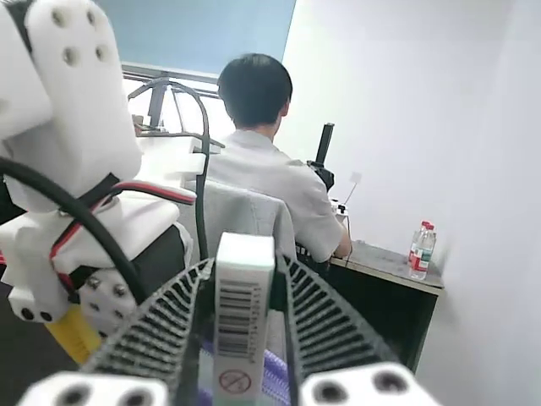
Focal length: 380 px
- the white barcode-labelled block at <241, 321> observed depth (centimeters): 13
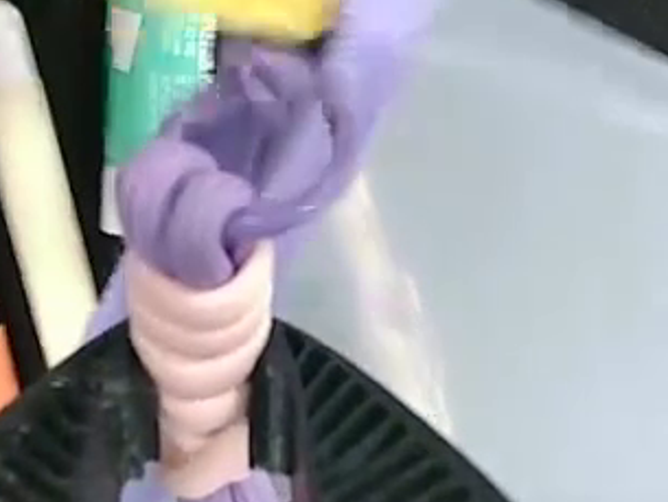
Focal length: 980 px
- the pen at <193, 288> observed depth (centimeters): 12
